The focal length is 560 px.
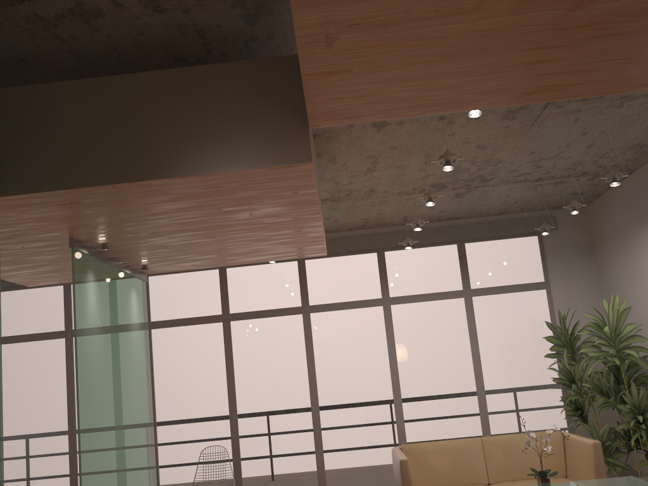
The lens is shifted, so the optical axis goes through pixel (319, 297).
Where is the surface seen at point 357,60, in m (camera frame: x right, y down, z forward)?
(0.15, -0.93, 2.18)

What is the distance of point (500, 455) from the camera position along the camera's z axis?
5511 mm

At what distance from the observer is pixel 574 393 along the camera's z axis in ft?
20.3

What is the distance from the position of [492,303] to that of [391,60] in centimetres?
522

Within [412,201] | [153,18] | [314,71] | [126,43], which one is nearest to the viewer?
[314,71]

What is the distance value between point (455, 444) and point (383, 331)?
1.84m

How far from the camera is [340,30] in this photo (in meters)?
1.98

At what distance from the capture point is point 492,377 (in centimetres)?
685

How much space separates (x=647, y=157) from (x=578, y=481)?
10.6 ft

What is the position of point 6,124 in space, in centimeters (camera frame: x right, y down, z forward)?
(-158, -87, 282)

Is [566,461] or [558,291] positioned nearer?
[566,461]

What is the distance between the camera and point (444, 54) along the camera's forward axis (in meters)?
2.20

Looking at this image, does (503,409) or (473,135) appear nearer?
(473,135)

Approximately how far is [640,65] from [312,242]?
2.46 meters

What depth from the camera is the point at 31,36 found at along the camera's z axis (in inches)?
109

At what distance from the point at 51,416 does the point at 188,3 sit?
593 centimetres

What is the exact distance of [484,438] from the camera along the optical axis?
5598 mm

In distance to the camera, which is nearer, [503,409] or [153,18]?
[153,18]

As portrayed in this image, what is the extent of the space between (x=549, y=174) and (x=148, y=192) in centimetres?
433

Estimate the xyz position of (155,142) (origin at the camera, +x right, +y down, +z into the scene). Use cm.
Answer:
(-81, -77, 277)

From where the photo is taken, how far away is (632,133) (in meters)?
4.82

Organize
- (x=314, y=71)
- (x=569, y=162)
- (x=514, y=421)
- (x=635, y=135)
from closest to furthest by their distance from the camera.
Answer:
(x=314, y=71) → (x=635, y=135) → (x=569, y=162) → (x=514, y=421)

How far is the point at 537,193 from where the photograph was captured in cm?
632
